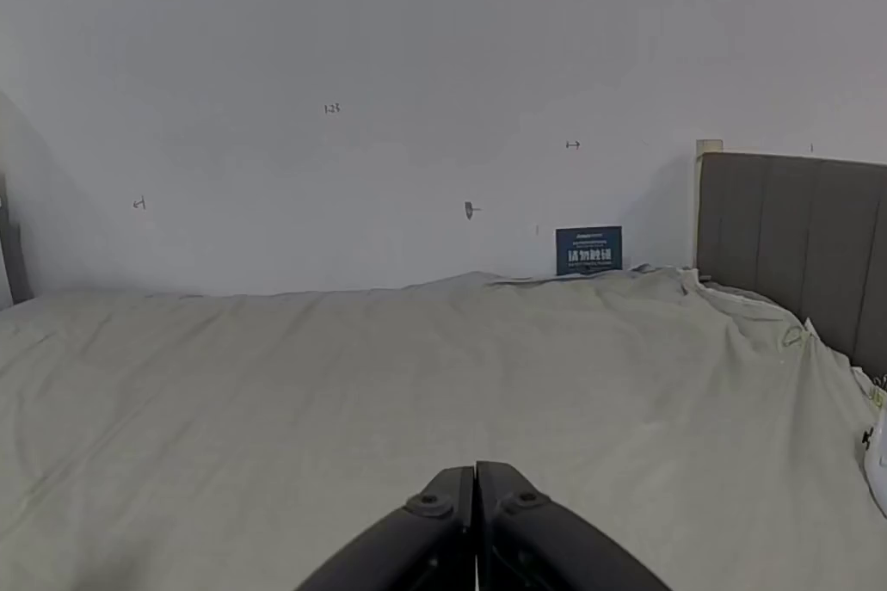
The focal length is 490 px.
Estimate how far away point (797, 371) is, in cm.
57.4
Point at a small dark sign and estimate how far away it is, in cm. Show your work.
Location: (583, 249)
Edges: (558, 252), (621, 249)
Size in the image = √((621 − 558)² + (252 − 249)²) = 63 px
Real size ≈ 17.2 cm
Depth = focal length × real size ÷ size in the image = 490 × 17.2 ÷ 63 = 133.8 cm
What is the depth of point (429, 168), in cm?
121.2
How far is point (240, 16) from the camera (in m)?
1.107
